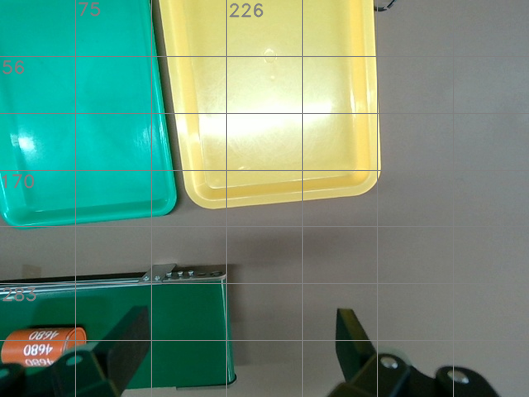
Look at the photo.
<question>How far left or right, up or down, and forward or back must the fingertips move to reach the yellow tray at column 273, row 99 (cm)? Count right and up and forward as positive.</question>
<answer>+2.3, +16.4, +29.5</answer>
